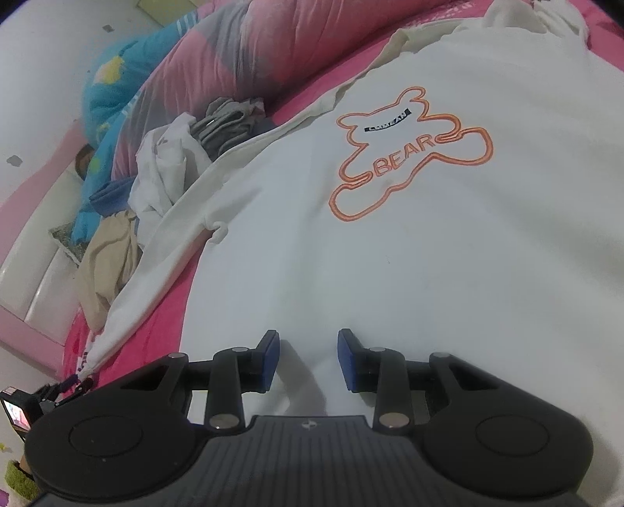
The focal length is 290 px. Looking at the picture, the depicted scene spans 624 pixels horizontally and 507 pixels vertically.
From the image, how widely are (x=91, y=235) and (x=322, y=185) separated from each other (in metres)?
0.814

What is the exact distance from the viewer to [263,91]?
513 millimetres

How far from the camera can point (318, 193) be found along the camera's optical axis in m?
0.247

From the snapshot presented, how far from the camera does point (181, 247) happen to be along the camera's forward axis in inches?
13.90

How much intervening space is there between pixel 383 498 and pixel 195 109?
0.644 meters

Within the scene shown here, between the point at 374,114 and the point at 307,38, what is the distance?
1.050 feet

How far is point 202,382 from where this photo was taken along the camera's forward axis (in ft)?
0.283

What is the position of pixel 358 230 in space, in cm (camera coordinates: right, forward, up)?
(3.2, 19.4, 2.5)

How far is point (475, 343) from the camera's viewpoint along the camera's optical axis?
0.111 m

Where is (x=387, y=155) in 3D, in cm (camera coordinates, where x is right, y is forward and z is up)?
(6.2, 21.9, 9.2)

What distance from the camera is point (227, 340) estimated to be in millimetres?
190

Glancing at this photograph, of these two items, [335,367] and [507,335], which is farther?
[335,367]

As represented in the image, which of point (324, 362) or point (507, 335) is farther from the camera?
point (324, 362)

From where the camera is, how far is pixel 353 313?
154 millimetres

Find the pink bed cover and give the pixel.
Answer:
(156, 324)

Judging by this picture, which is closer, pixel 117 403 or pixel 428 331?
pixel 117 403

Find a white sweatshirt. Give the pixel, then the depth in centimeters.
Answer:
(410, 234), 16.5 centimeters

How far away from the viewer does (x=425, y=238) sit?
0.516 ft

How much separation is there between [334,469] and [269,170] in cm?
33.6
